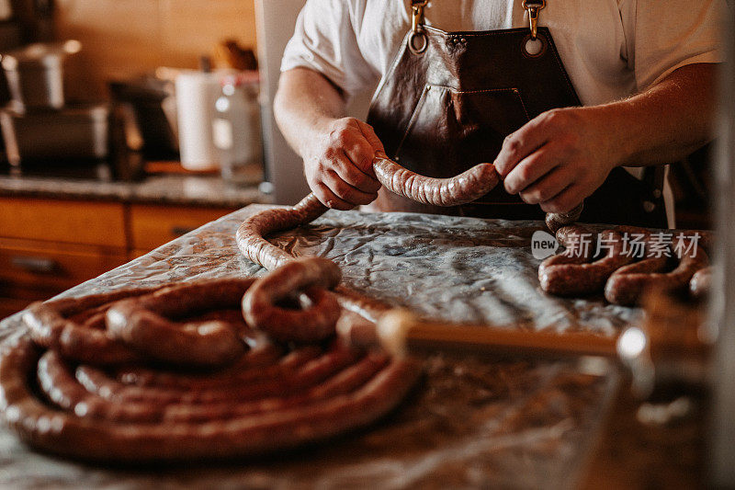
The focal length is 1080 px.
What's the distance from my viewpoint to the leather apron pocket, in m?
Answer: 1.22 m
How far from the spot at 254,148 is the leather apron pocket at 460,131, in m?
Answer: 0.65 m
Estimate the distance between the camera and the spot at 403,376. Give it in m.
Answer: 0.79 m
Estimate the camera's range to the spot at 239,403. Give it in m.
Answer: 0.77 m
